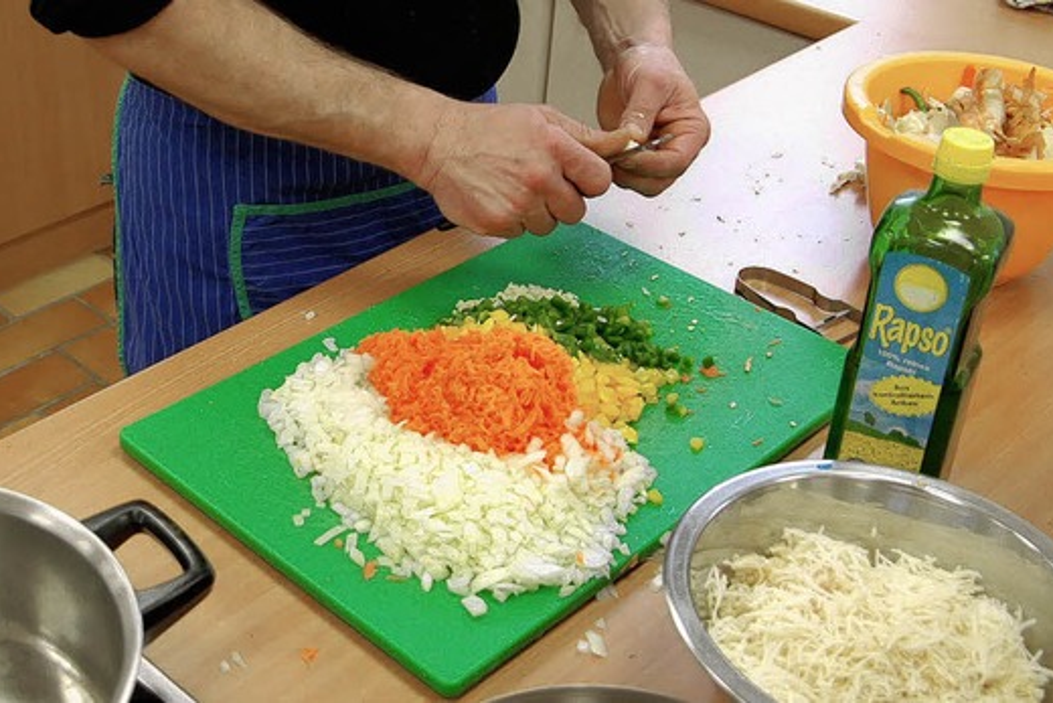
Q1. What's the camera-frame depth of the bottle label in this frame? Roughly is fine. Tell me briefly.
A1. About 5 ft from the camera.

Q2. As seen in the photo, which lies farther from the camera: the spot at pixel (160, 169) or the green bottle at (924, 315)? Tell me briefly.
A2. The spot at pixel (160, 169) lies farther out.

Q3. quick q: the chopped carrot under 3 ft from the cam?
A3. No.

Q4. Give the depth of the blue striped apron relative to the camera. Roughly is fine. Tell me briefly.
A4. 6 ft, roughly.

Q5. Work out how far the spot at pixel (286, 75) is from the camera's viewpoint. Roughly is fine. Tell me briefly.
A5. Approximately 6 ft.

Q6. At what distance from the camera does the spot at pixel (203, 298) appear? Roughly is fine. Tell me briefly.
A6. Around 7 ft.

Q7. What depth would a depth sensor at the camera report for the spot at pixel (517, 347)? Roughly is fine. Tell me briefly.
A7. It's 5 ft away.

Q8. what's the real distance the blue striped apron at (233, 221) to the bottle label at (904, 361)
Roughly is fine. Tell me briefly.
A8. Around 2 ft.

